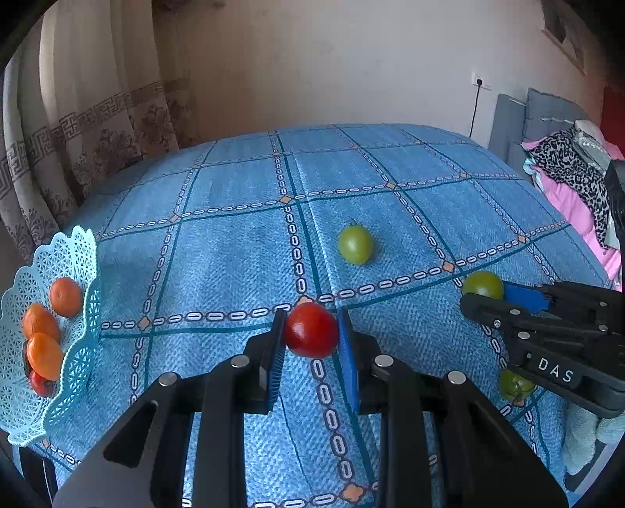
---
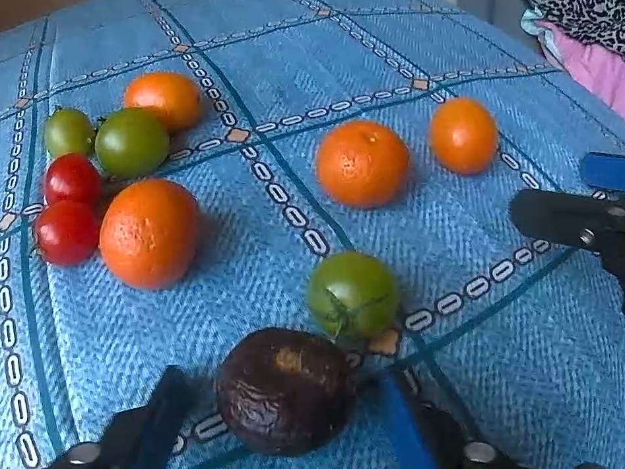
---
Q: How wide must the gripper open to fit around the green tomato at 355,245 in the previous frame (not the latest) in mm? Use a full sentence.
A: In reality, the green tomato at 355,245 in the previous frame (not the latest) is 29 millimetres wide.
